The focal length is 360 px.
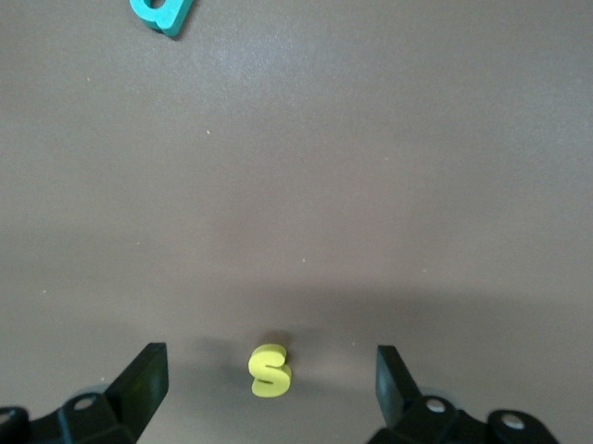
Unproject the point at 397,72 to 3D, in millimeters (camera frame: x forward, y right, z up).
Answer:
(167, 46, 71)

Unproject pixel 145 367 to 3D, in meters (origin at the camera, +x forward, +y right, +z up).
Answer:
(0.128, -0.055, -0.052)

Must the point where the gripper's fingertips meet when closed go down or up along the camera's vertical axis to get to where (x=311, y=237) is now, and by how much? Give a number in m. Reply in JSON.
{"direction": "up", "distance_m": 0.053}

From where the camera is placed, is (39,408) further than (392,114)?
Yes

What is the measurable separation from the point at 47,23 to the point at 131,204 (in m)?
0.095

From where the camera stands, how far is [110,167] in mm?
179

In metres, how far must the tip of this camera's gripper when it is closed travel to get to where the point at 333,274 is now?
0.047

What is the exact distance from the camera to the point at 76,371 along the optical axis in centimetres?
19.3

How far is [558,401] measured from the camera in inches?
7.10

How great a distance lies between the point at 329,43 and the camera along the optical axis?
0.548 ft

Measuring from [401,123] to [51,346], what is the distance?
217mm

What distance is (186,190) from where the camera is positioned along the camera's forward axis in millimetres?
178

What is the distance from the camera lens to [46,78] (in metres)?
0.175

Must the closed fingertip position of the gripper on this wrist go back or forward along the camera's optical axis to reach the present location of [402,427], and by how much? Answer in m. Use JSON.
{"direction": "back", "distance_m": 0.070}

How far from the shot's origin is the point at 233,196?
0.178 meters

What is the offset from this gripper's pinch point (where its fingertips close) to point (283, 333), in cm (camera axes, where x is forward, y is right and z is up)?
(2.1, 0.3, 0.3)

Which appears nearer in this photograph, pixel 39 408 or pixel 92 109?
pixel 92 109

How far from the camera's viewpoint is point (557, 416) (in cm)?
18.1

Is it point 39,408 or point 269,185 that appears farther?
point 39,408

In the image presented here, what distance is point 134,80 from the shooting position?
0.569ft

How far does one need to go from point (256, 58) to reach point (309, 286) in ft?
0.372

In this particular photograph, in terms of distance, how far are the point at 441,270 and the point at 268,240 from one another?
0.087 metres

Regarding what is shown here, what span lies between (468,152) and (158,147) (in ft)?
0.492

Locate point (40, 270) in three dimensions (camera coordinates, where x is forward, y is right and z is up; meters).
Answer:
(0.187, -0.137, -0.025)

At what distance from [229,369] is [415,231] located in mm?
119
